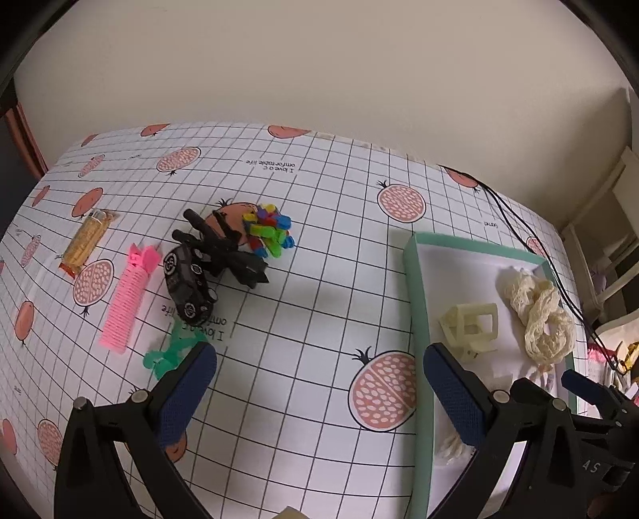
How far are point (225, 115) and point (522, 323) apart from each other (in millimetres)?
547

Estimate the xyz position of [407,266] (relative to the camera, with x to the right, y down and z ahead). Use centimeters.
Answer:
(8.4, -0.7, 22.1)

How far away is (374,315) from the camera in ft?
0.671

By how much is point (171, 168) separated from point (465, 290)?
15.93 inches

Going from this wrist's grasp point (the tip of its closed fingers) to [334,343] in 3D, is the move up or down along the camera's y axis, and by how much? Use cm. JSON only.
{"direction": "down", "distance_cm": 2.0}

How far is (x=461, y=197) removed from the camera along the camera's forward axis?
0.302m

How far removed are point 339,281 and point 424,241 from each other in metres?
0.093

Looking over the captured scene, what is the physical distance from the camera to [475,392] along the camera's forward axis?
0.065 meters

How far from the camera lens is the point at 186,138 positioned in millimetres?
322

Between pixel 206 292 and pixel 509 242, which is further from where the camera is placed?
pixel 509 242

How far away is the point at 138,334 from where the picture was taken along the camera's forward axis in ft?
0.566

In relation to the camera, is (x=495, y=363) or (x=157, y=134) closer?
(x=495, y=363)

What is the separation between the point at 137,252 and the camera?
0.188 m

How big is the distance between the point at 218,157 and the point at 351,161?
0.610 feet

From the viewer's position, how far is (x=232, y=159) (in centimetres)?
29.5

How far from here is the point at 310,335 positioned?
0.629 ft

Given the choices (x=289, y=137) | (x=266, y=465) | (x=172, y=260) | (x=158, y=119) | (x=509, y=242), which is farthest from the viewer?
(x=158, y=119)

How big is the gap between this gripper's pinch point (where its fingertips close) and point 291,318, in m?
0.070

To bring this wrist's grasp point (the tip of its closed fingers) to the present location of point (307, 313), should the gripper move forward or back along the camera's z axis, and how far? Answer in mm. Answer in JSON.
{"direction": "forward", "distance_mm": 70}

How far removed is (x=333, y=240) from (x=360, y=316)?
81 millimetres

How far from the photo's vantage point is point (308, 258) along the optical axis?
0.226 m

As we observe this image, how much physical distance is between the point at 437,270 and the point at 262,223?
176 millimetres

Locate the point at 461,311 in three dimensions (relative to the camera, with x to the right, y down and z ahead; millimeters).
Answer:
(117, 30, 176)

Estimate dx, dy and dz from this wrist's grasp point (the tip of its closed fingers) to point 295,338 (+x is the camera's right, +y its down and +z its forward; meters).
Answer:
(-0.018, 0.016, 0.059)

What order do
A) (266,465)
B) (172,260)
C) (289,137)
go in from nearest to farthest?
(266,465) → (172,260) → (289,137)

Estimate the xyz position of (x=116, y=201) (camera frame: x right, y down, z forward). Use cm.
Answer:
(-28.5, -10.4, 24.7)

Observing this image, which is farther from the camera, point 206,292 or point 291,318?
point 291,318
